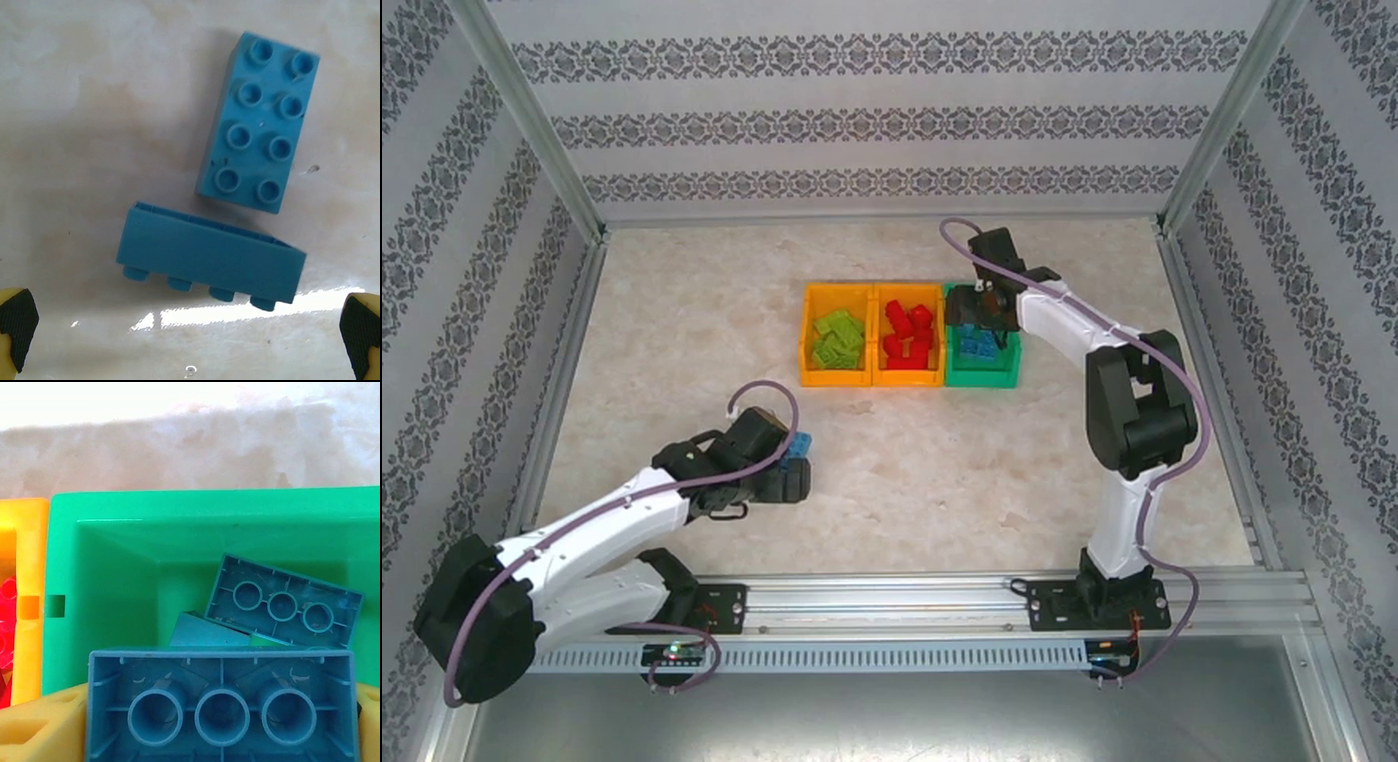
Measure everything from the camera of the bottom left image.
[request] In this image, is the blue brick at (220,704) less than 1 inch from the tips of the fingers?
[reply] yep
